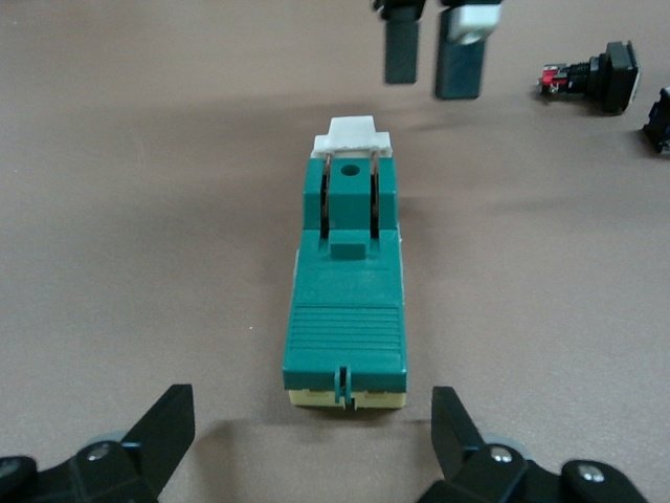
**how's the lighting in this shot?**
Soft and a bit dim, with diffuse shadows on the table.

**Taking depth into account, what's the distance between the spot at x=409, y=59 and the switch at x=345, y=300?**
15.6 cm

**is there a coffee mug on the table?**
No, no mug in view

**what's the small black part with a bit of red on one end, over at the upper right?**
Looks like a panel push-button switch

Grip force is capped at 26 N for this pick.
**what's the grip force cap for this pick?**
The grip force cap is 26 N.

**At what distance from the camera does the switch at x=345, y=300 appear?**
15.3 cm

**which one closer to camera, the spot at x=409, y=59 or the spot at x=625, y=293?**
the spot at x=625, y=293

